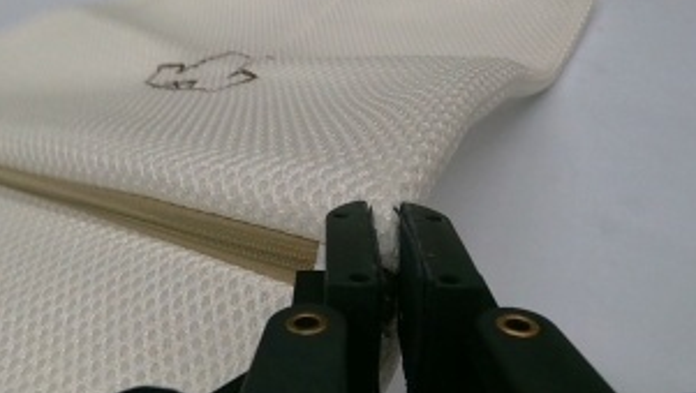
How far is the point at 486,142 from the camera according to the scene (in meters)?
0.238

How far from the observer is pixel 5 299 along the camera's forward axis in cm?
14.5

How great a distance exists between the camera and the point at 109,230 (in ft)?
0.528

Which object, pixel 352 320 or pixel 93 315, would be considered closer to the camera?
pixel 352 320

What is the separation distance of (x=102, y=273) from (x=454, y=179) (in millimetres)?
145

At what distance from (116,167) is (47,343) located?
0.223 ft

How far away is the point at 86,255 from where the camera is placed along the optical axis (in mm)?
154

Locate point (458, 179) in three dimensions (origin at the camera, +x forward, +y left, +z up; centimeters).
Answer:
(22.2, -4.9, 0.7)

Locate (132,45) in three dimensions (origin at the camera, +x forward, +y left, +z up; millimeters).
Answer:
(292, 124, 87)

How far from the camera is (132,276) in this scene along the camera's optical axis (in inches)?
5.46

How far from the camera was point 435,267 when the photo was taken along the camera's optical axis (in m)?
0.079

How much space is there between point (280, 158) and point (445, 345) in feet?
0.271

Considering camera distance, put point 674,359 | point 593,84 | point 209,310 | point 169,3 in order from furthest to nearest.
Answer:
point 169,3
point 593,84
point 674,359
point 209,310

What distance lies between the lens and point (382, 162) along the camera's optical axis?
132 millimetres

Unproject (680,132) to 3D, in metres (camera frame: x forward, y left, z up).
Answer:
(0.233, -0.152, 0.029)

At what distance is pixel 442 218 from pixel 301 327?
1.59 inches

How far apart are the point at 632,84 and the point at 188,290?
9.54 inches

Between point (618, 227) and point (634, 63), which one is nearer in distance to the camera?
point (618, 227)

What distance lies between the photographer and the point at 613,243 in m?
0.193

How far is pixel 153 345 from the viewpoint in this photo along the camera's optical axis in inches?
4.57

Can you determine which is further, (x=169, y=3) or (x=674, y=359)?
(x=169, y=3)

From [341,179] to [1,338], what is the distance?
0.099 metres

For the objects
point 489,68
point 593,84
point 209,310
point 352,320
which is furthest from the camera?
point 593,84
